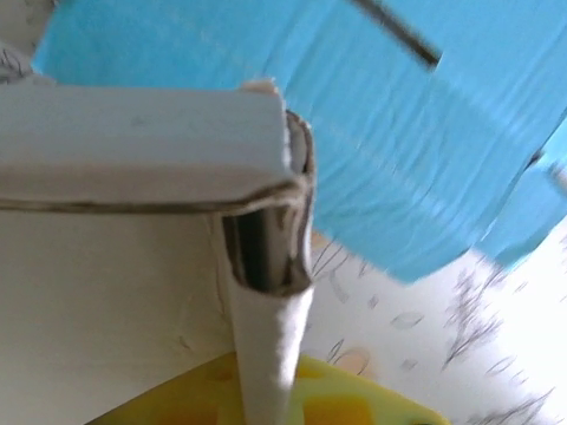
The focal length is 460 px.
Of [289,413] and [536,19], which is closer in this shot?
[289,413]

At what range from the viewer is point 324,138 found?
0.116 m

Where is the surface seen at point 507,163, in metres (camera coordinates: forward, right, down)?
(0.138, 0.065, -0.014)

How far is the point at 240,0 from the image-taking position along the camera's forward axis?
100mm

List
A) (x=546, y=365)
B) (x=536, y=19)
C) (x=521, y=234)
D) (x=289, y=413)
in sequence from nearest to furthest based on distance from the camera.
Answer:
(x=289, y=413) → (x=536, y=19) → (x=521, y=234) → (x=546, y=365)

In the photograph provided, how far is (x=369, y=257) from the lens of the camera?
0.145m

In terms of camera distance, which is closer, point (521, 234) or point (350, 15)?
point (350, 15)

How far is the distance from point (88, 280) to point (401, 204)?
0.085 meters

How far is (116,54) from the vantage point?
0.325 ft

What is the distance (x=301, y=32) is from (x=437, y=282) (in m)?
0.094

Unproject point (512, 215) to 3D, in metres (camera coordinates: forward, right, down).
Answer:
(0.150, 0.072, 0.001)

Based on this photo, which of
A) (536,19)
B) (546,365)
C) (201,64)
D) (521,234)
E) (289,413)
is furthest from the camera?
(546,365)

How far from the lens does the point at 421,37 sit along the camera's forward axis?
0.381 ft

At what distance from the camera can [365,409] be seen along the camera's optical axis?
0.070 metres

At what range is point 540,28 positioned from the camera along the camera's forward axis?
125 millimetres

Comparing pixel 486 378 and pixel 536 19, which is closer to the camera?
pixel 536 19

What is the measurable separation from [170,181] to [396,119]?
88mm

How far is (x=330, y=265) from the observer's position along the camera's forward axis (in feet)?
0.474

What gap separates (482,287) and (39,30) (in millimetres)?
154

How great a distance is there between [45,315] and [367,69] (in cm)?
10.1

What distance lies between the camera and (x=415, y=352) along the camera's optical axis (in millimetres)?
162

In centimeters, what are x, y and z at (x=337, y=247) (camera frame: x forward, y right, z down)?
(14.4, 1.6, 1.1)

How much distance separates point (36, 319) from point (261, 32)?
0.089 m
